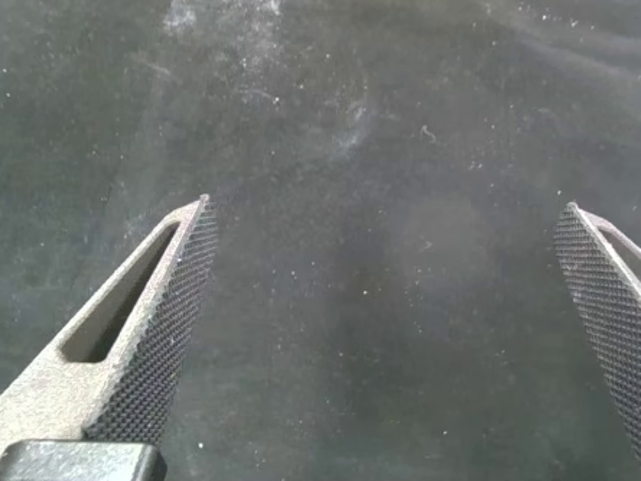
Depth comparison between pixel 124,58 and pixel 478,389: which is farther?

pixel 124,58

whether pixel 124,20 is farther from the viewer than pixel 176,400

Yep

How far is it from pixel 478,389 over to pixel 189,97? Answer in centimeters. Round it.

20

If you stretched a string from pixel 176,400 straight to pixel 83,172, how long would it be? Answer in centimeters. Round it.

12

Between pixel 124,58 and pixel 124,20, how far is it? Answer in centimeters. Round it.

3

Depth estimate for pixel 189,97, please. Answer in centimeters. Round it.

25

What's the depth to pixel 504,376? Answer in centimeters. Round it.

20

